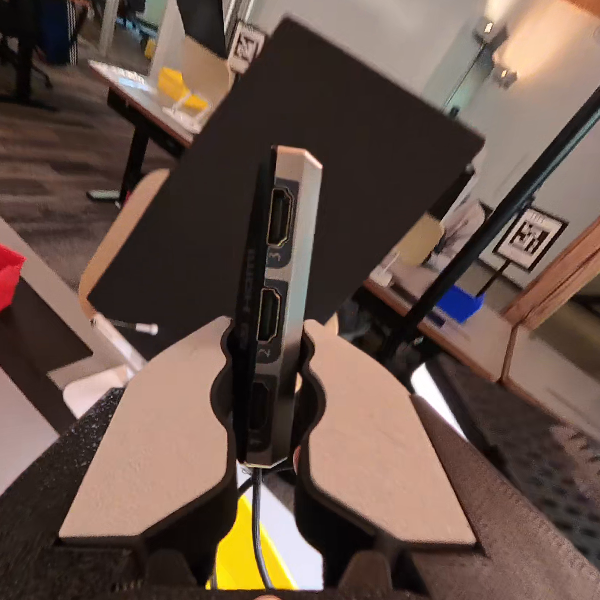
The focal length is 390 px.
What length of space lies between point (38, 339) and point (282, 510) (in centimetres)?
50.5

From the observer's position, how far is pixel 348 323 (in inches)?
89.63

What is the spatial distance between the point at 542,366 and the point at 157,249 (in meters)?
1.740

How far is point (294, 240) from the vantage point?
4.15 inches

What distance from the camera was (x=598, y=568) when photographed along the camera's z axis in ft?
0.753

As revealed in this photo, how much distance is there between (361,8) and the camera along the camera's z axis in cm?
436.1

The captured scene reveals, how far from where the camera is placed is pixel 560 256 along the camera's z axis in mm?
2252

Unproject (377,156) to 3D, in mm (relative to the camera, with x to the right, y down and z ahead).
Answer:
(82, -152, 458)

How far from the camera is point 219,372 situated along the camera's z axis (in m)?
0.097

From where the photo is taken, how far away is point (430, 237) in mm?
1595

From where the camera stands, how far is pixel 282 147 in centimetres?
10.5

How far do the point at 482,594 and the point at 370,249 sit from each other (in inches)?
15.91

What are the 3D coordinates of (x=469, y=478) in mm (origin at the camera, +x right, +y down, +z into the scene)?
(32, 34, 73)

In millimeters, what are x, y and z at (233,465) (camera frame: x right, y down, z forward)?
(-13, 32, 71)

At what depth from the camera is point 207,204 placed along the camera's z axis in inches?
19.77
